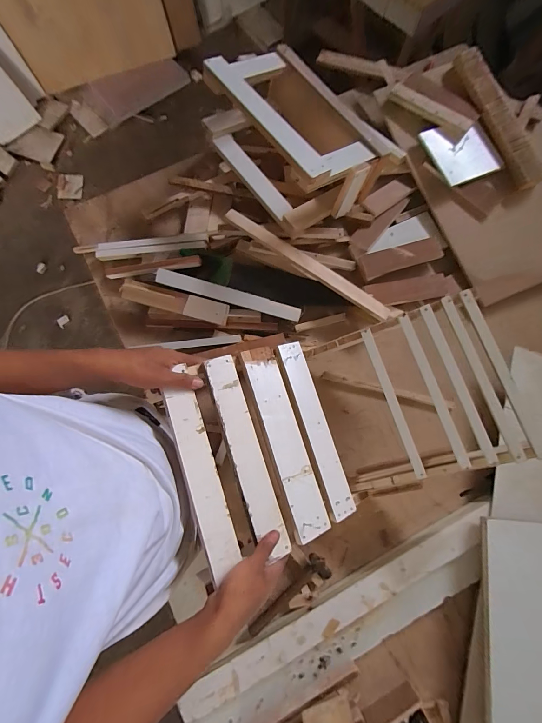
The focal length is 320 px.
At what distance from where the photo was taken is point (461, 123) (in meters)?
0.744

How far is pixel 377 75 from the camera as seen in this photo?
850 mm

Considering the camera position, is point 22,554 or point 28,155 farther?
point 28,155

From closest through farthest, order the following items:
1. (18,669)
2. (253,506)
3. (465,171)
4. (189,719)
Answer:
(18,669) → (253,506) → (189,719) → (465,171)

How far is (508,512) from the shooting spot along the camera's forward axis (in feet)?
2.006

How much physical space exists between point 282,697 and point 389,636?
8.89 inches

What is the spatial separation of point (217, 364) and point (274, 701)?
60.6 cm

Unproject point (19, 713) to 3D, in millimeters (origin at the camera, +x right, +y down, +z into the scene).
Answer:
(-154, 216, 196)

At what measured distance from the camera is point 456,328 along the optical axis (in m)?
0.551

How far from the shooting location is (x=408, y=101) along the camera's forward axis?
2.523ft

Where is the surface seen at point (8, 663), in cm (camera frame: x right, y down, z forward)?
(-16.1, 18.5, 19.5)

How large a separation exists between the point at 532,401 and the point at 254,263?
2.135 ft

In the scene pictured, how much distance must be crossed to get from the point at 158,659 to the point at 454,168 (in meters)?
1.038

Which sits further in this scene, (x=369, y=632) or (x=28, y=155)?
(x=28, y=155)

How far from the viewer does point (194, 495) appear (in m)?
0.467

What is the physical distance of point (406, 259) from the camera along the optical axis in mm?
743

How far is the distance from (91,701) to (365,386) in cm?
62.0

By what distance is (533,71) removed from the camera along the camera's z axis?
1.322m

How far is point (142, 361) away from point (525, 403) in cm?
73.1

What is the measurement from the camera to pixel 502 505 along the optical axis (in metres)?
0.614

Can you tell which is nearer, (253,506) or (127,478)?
(127,478)

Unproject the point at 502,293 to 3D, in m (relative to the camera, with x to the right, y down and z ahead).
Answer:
(0.536, -0.156, 0.736)

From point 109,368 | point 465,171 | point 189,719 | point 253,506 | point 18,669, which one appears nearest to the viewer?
point 18,669
